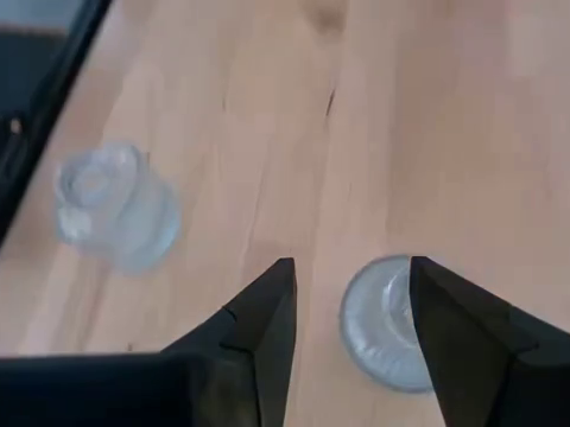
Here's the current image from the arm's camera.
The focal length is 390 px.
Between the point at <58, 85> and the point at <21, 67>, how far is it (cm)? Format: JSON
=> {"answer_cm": 4.8}
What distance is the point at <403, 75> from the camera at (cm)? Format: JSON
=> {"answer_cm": 31.4}
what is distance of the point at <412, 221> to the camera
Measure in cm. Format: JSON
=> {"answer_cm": 26.5}
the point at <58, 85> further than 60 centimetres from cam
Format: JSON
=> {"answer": false}
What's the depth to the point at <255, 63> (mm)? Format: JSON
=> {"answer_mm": 338}
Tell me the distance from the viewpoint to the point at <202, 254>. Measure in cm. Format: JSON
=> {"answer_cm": 27.6}
